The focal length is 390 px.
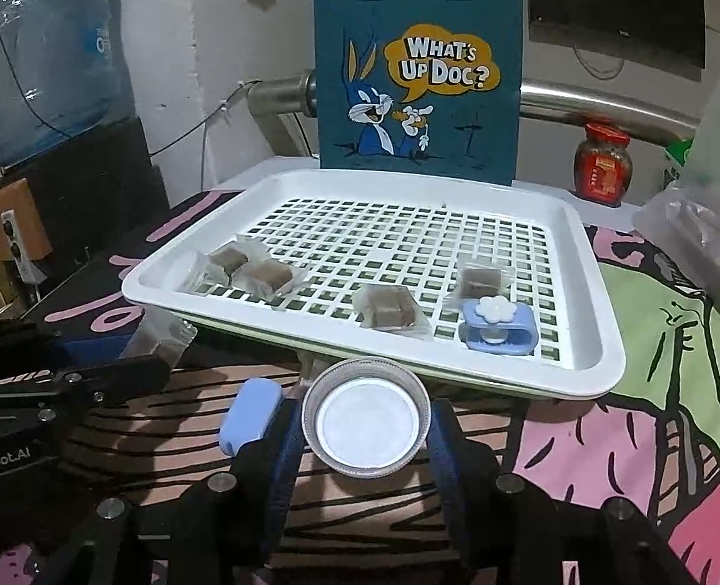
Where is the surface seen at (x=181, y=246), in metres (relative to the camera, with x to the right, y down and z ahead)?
(-0.142, -0.038, 0.282)

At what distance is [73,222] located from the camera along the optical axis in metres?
0.39

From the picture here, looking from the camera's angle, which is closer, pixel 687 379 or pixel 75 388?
pixel 75 388

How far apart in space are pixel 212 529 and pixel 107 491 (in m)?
0.14

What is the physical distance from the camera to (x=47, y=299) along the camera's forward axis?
11.41 inches

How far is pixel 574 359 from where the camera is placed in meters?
0.19

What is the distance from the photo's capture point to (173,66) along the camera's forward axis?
17.89 inches

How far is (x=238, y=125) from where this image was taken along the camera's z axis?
56.8cm

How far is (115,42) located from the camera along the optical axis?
446 millimetres

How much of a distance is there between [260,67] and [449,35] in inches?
14.20

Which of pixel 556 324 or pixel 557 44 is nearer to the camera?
pixel 556 324

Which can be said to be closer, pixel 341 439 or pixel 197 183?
pixel 341 439

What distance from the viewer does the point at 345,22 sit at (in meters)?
0.39

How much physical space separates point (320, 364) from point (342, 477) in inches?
2.36

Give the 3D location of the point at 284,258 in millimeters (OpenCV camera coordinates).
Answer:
(-59, -27, 294)

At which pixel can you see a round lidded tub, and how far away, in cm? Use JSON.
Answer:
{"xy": [364, 420], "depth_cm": 11.8}

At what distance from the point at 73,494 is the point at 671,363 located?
36.0cm

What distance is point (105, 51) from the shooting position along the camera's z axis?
0.36m
